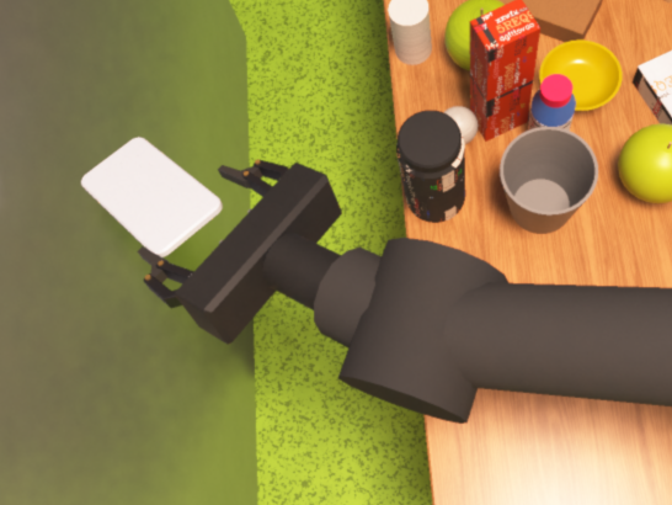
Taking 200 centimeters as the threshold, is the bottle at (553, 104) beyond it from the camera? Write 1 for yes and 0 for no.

0

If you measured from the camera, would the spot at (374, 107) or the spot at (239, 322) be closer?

the spot at (239, 322)

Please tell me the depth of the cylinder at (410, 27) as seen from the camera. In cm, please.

83 centimeters

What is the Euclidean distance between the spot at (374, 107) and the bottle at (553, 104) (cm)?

88 centimeters

